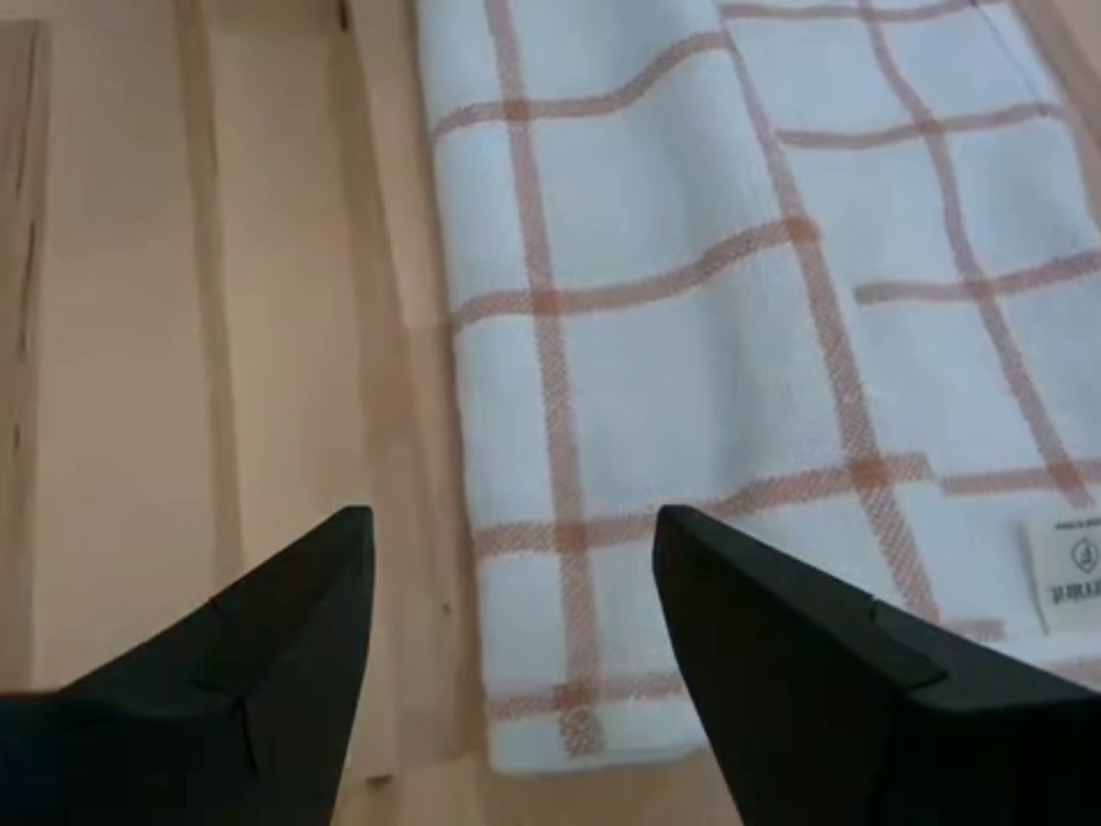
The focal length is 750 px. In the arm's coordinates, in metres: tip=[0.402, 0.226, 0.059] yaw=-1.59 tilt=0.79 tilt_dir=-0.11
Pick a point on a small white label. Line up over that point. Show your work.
Small white label: at (1086, 547)
Spot straight below the gripper: (482, 613)
Offset right in the image ≈ 0.159 m
Offset up in the image ≈ 0.019 m
Image right, in the arm's axes = (cos(yaw), sin(yaw)) = (cos(-1.59), sin(-1.59)) = (-0.019, -1.000)
Image up, in the arm's axes = (-sin(yaw), cos(yaw)) = (1.000, -0.019)
Move = offset right · image right + offset up · image up = 0.159 · (-0.019, -1.000) + 0.019 · (1.000, -0.019) = (0.016, -0.159) m
Goal = tip + move = (0.402, 0.226) + (0.016, -0.159) = (0.418, 0.067) m
Length of the move = √(0.016² + (-0.159)²) = 0.160 m
Already lined up (within 0.02 m)? 0.160 ≥ 0.02, so no
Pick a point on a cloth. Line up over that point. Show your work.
Cloth: at (806, 336)
Spot straight below the gripper: (482, 613)
Offset right in the image ≈ 0.077 m
Offset up in the image ≈ 0.062 m
Image right, in the arm's axes = (cos(yaw), sin(yaw)) = (cos(-1.59), sin(-1.59)) = (-0.019, -1.000)
Image up, in the arm's axes = (-sin(yaw), cos(yaw)) = (1.000, -0.019)
Move = offset right · image right + offset up · image up = 0.077 · (-0.019, -1.000) + 0.062 · (1.000, -0.019) = (0.061, -0.078) m
Goal = tip + move = (0.402, 0.226) + (0.061, -0.078) = (0.463, 0.148) m
Length of the move = √(0.061² + (-0.078)²) = 0.099 m
Already lined up (within 0.02 m)? 0.099 ≥ 0.02, so no
